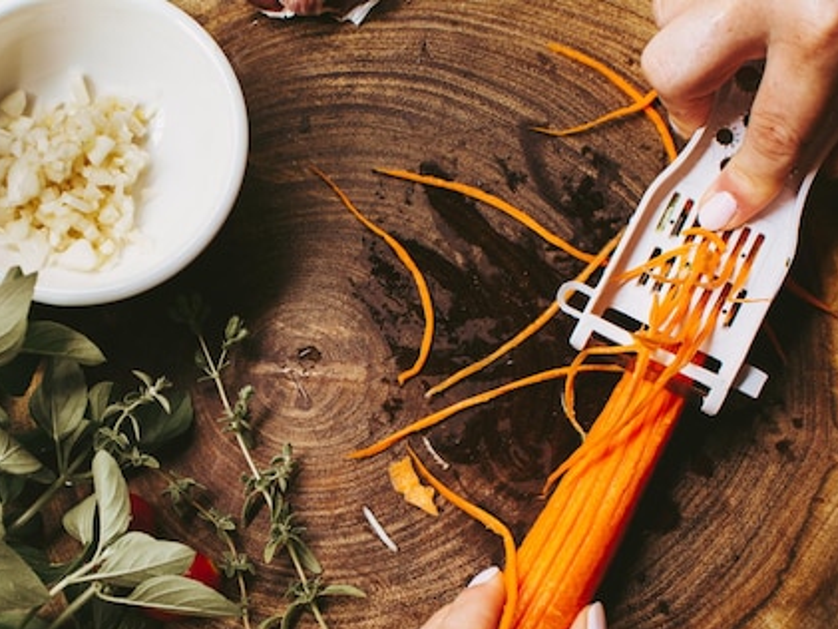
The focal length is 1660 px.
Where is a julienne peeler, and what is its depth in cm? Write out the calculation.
Position in the image: (741, 243)
Endpoints: (657, 359), (761, 64)
Span in the image = √((761 − 657)² + (359 − 64)²) = 313 px
True span ≈ 11.2 cm
Distance = focal length × true span / span in the image = 1660 × 11.2 / 313 = 59.4 cm
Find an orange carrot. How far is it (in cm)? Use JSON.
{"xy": [584, 528], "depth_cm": 58.8}
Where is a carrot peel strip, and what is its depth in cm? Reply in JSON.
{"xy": [508, 558], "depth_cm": 59.3}
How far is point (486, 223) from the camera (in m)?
0.634
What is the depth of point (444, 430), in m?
0.627
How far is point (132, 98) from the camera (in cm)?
64.9
